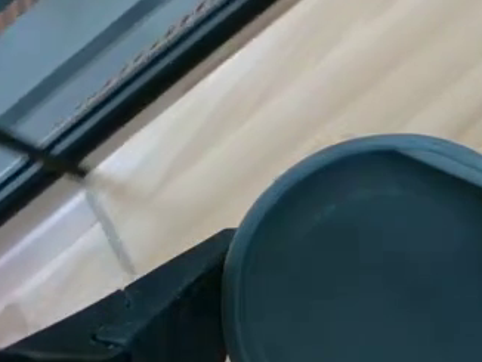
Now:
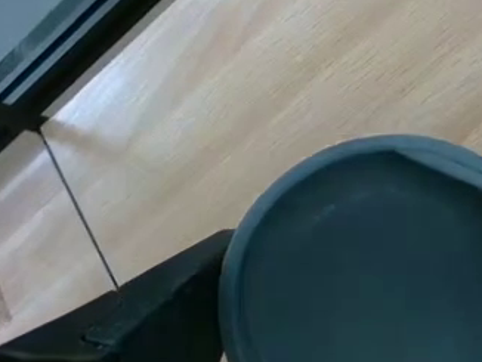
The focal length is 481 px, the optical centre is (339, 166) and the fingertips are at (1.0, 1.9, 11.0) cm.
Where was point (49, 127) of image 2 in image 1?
[89, 178]
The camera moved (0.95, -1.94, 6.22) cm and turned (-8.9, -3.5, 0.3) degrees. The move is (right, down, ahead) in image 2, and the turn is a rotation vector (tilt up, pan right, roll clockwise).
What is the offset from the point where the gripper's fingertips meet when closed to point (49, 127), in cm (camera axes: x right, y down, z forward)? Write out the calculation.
Same point in image 1: (89, 178)
Lens distortion: small
Without the rotation = (89, 178) rotated by (8.9, 3.5, -0.3) degrees = (123, 105)
Shift in x = 123 - 49 = 74 px
Pixels from centre = 123 - 339 = -216 px
Depth = (focal length · move right - pixels from centre · move ahead) / shift = (481 · 0.95 - (-216) · 6.22) / 74 = (456.95 - (-1343.52)) / 74 = 1800.47 / 74 = 24.3 cm
Right of the camera ≈ -14.8 cm
Down from the camera ≈ -2.0 cm
From the fingertips = (right, down, depth) - fingertips = (-14.8, -2.0, 24.3) - (1.0, 1.9, 11.0) = (-15.8, -3.9, 13.3) cm
Between the fingers? no
